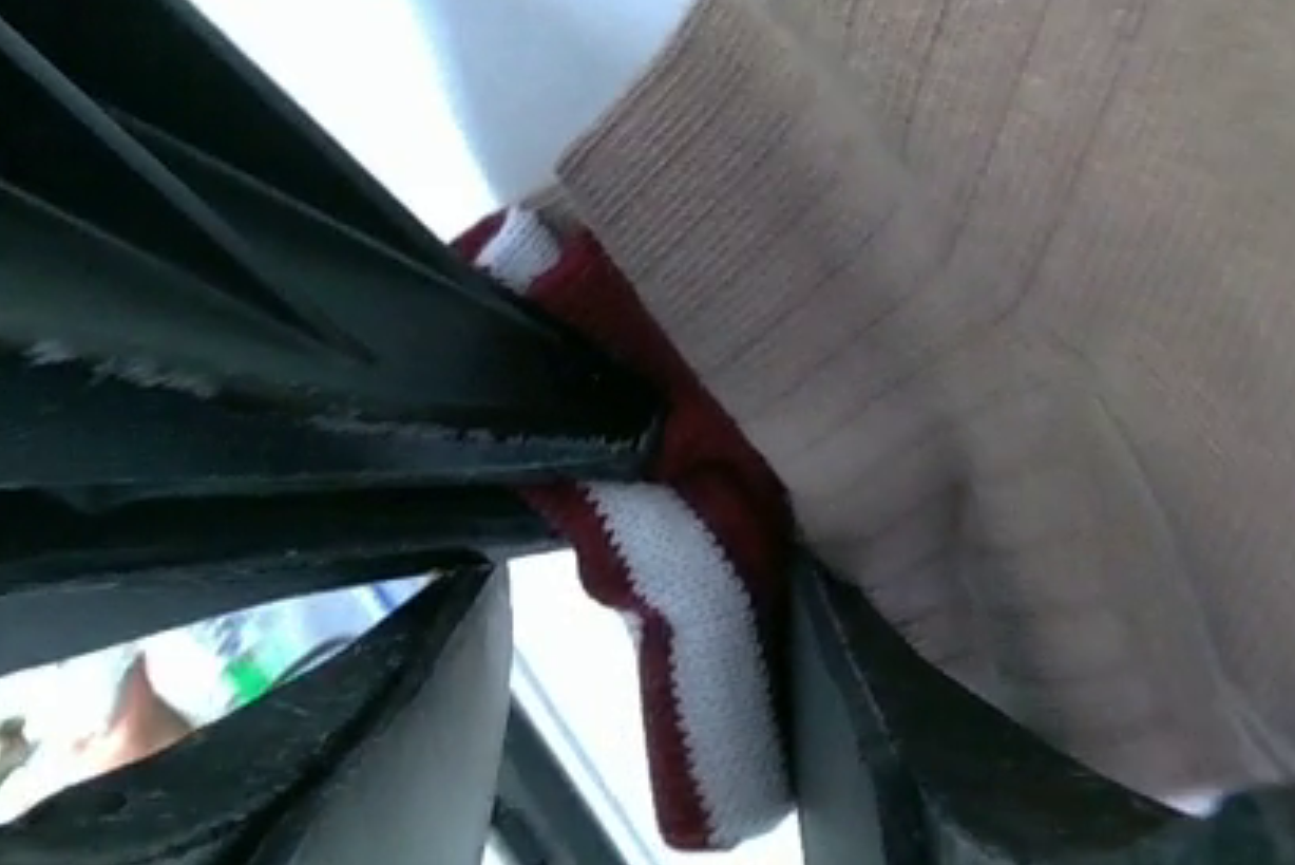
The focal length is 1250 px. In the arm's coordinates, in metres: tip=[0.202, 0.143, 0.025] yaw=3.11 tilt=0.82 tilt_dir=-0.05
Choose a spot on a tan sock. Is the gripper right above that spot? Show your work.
Tan sock: pixel (1138, 236)
Spot straight below the gripper: (750, 496)
Error right in the picture: about 0.037 m
Error up in the picture: about 0.066 m
Picture right, in the arm's axes = (cos(yaw), sin(yaw)) = (cos(3.11), sin(3.11)) = (-1.000, 0.032)
Picture up, in the arm's axes = (-sin(yaw), cos(yaw)) = (-0.032, -1.000)
Move = error right * picture right + error up * picture up = 0.037 * (-1.000, 0.032) + 0.066 * (-0.032, -1.000) = (-0.039, -0.065) m
New position = tip + move = (0.202, 0.143) + (-0.039, -0.065) = (0.163, 0.078) m
Distance to move = sqrt((-0.039)^2 + (-0.065)^2) = 0.076 m
Lined up (within 0.02 m)? 0.076 >= 0.02, so no
